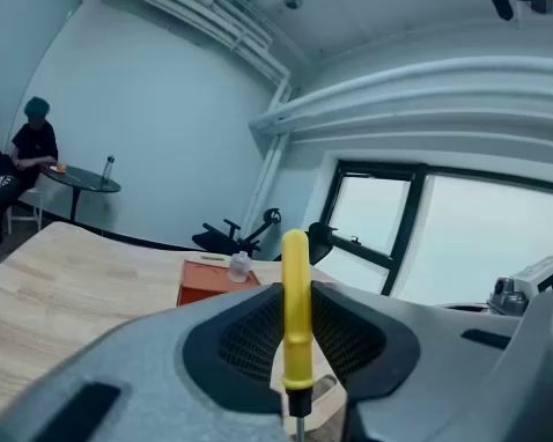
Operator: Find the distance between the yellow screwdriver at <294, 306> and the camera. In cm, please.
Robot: 10.4 cm.
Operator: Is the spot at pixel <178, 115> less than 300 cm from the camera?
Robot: Yes.
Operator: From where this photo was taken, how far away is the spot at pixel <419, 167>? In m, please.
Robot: 1.156 m.
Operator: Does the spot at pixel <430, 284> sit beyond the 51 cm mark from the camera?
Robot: Yes.
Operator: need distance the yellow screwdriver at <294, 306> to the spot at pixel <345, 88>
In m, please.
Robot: 1.409 m.
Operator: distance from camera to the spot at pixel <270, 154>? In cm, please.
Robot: 221.7 cm.
